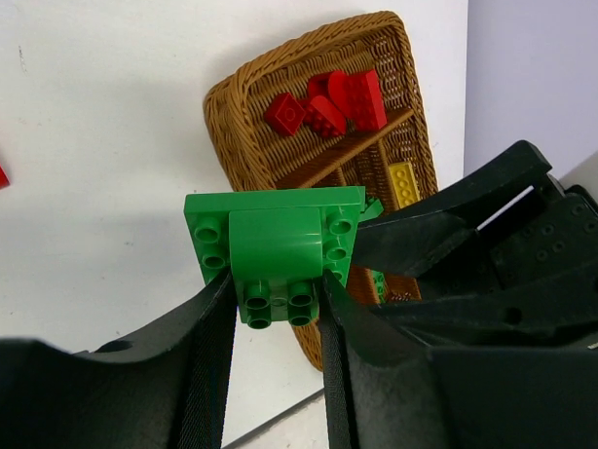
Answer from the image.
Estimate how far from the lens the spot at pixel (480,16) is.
75.1 cm
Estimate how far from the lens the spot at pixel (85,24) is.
28.5 cm
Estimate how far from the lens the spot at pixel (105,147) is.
30.3 cm
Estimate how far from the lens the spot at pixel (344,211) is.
13.9 cm
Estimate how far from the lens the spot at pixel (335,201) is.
13.7 cm
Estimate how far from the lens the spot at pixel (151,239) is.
33.5 cm
